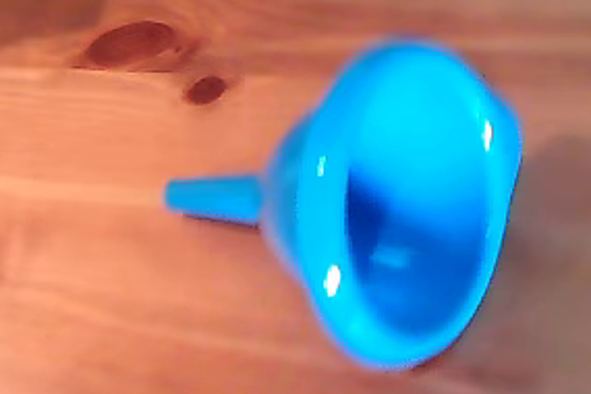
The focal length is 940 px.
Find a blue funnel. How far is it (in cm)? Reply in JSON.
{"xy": [407, 260], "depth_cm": 26.8}
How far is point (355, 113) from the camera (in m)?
0.225
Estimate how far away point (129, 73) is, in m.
0.354
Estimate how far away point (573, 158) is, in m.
0.278
